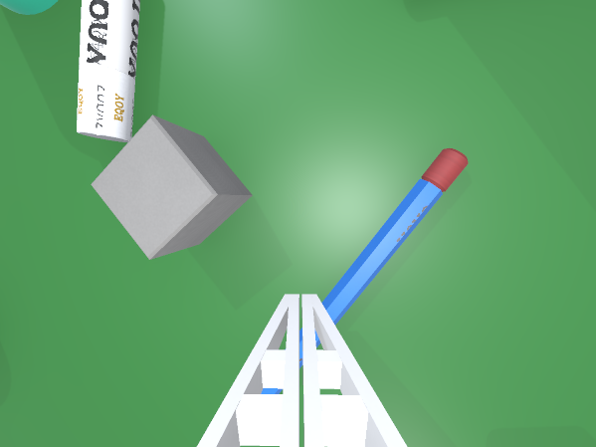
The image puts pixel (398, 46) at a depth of 9.4 cm.
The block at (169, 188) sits 8.0 cm from the camera.
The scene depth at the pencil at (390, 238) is 9.3 cm.
